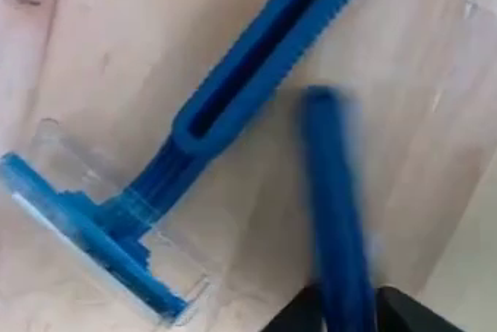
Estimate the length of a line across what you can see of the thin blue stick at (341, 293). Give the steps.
True size ≈ 1.0 cm
Edge pixels: (322, 296), (373, 289)
Apparent size = √((373 - 322)² + (296 - 289)²) = 51 px
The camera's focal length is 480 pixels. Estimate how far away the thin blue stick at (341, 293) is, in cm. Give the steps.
Depth = focal length · true size / apparent size = 480 · 1.0 / 51 = 9.4 cm
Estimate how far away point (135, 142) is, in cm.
9.2
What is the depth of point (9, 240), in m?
0.098
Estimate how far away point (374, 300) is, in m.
0.109
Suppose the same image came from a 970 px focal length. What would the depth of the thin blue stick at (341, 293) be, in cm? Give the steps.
Depth = focal length · true size / apparent size = 970 · 1.0 / 51 = 19.0 cm
